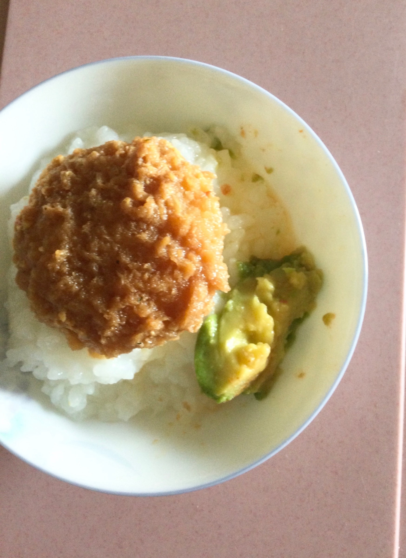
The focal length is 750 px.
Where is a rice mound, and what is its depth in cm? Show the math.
Pixel: (165, 360)
Edge pixels: (62, 409), (249, 166)
Span in pixels = √((249 − 62)² + (409 − 166)²) = 307 px
Real span ≈ 8.5 cm
Distance = focal length × real span ÷ span in pixels = 750 × 8.5 ÷ 307 = 20.8 cm
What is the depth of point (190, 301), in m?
0.181
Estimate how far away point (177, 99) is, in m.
0.206
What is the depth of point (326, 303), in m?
0.192
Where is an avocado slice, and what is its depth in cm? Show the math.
Pixel: (256, 325)
Edge pixels: (209, 395), (306, 249)
Span in pixels = √((306 − 209)² + (395 − 249)²) = 175 px
Real span ≈ 4.5 cm
Distance = focal length × real span ÷ span in pixels = 750 × 4.5 ÷ 175 = 19.3 cm
